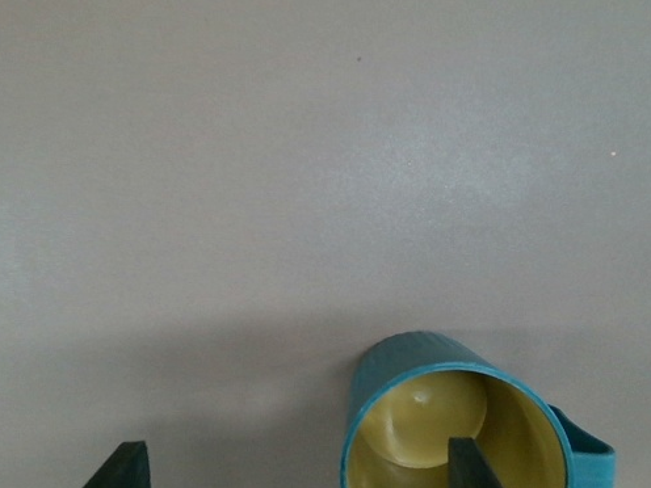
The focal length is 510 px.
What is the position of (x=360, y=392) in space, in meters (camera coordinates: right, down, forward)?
(0.015, 0.062, 0.210)

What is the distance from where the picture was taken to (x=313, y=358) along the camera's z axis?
269 mm

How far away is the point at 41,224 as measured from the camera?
28.0cm

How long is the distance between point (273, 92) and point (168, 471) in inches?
8.40

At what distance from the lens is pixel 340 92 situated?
0.894 ft

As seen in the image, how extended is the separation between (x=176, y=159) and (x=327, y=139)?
0.082m

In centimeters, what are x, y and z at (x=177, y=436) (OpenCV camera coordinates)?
(-8.0, 10.5, 27.3)

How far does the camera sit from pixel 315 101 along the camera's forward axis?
27.3 cm

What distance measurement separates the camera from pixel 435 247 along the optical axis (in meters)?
0.267

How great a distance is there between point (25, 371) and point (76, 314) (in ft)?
0.144

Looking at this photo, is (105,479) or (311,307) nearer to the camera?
(105,479)

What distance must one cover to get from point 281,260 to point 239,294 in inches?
1.15

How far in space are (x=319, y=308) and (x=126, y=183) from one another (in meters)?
0.125

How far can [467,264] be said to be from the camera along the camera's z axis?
0.873 ft

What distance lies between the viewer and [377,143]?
27.1 centimetres

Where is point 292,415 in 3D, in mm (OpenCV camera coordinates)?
(-18, 92, 269)

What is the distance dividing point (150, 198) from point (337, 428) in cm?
16.0

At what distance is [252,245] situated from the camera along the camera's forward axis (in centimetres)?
27.3

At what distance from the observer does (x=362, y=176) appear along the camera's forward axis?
0.271m

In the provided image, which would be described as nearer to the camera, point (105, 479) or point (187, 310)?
point (105, 479)

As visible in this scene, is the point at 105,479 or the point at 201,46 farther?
the point at 201,46
